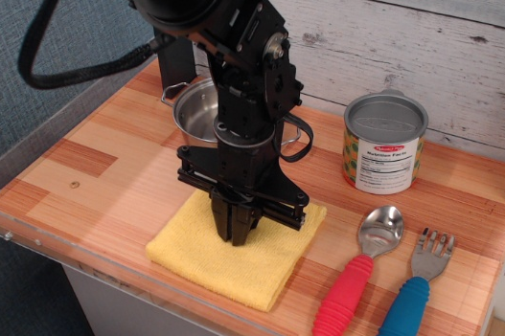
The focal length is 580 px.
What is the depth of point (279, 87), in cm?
36.6
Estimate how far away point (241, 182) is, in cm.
40.3
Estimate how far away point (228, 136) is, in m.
0.372
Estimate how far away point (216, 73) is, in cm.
35.9
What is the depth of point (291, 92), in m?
0.366
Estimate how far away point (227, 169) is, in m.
0.401
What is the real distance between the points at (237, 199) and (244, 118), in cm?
8.6
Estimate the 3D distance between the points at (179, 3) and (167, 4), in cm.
0.6
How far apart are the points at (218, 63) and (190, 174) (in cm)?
10.6
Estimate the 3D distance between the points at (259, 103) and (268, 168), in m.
0.076
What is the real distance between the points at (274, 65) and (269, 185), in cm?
10.4
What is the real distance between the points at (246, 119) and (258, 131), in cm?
1.5
